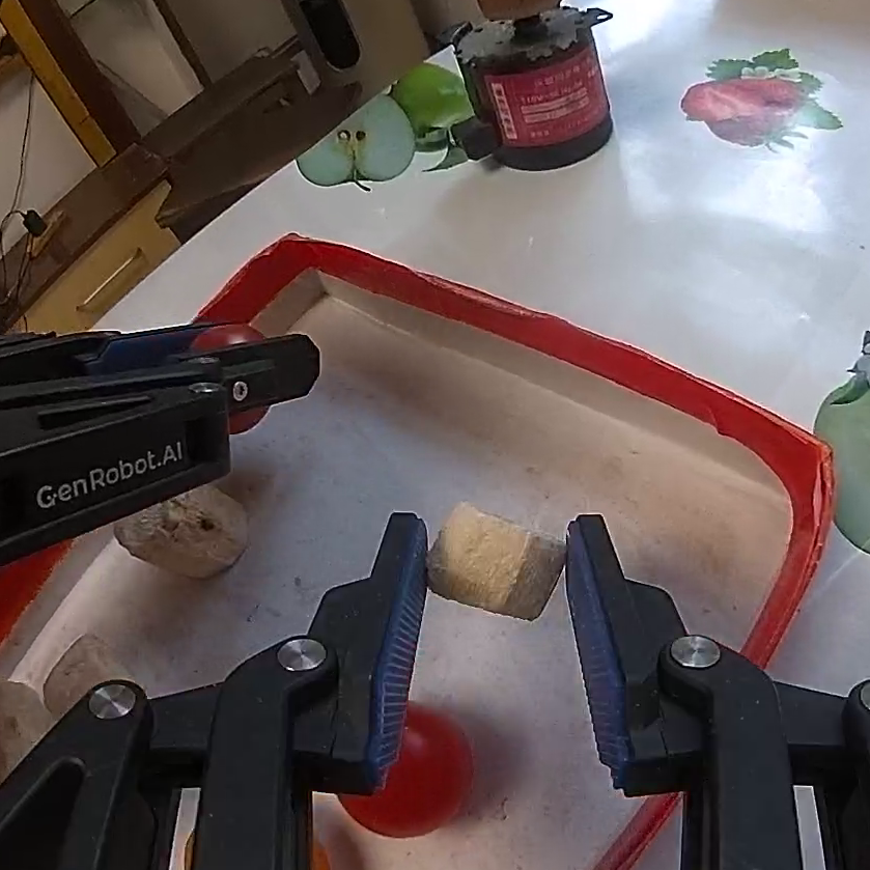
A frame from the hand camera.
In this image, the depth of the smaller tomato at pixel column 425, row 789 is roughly 11.0 centimetres.
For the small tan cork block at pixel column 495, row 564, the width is 1.7 centimetres.
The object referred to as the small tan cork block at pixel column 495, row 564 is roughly 2.4 centimetres long.
